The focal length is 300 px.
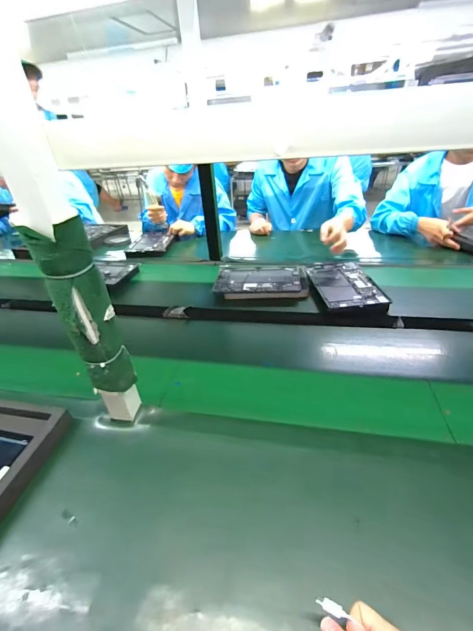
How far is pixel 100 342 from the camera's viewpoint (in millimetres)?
437

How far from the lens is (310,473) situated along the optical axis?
492mm

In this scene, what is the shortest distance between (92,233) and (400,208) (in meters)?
1.388

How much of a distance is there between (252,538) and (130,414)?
0.905 feet

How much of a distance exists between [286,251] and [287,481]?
1065 millimetres

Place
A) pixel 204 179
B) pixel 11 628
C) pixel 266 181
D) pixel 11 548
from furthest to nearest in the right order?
pixel 266 181
pixel 204 179
pixel 11 548
pixel 11 628

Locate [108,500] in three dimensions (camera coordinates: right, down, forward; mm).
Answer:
(-185, 264, 445)

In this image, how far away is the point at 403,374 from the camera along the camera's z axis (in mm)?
614

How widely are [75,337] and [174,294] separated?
805 mm

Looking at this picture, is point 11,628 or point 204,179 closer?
point 11,628

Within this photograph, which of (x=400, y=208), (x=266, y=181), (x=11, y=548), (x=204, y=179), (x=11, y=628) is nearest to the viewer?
(x=11, y=628)

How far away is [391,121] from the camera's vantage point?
0.294 metres

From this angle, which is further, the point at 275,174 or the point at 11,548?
the point at 275,174

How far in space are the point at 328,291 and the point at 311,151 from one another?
583mm

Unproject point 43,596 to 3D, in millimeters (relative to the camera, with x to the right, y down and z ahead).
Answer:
(-228, 329, 369)

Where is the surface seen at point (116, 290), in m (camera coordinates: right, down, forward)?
(-0.427, -0.093, 1.061)

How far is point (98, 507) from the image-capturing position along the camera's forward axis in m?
0.439

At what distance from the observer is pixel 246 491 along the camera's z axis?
0.499 metres

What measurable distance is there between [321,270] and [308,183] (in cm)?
53.1

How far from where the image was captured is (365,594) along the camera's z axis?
1.324ft

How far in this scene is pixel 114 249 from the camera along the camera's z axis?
4.339ft

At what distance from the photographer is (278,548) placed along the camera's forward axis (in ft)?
1.518
